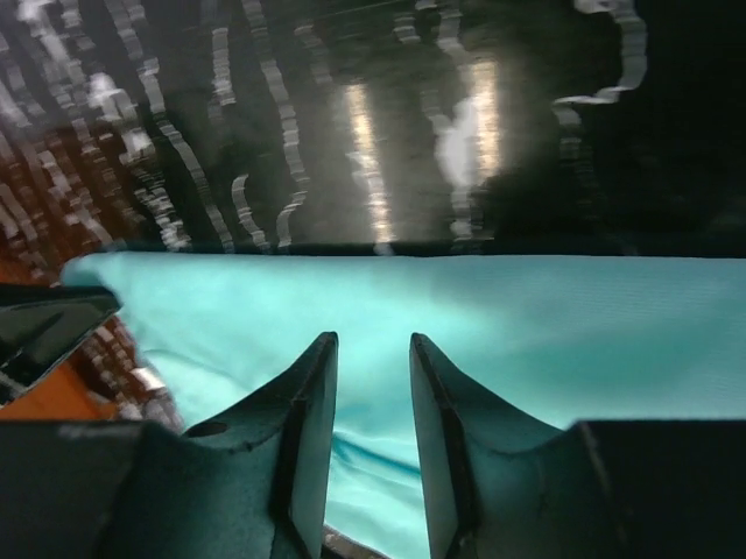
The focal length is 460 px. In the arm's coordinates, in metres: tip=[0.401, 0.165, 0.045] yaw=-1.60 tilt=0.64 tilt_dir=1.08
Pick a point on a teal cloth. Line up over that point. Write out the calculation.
Teal cloth: pixel (571, 337)
Spot straight below the gripper: (421, 294)
Gap right in the image ≈ 0.054 m
Gap up in the image ≈ 0.006 m (as if seen from straight overhead; perspective puts the point's pixel below the landing spot)
Image right, in the arm's axes = (cos(yaw), sin(yaw)) = (cos(-1.60), sin(-1.60)) = (-0.029, -1.000)
Image up, in the arm's axes = (-sin(yaw), cos(yaw)) = (1.000, -0.029)
Move = gap right * image right + gap up * image up = 0.054 * (-0.029, -1.000) + 0.006 * (1.000, -0.029) = (0.004, -0.054) m
Target = tip + move = (0.401, 0.165) + (0.004, -0.054) = (0.405, 0.111) m
Length of the move = sqrt(0.004^2 + (-0.054)^2) = 0.054 m
Lined up to begin with (within 0.02 m)? 0.054 >= 0.02, so no
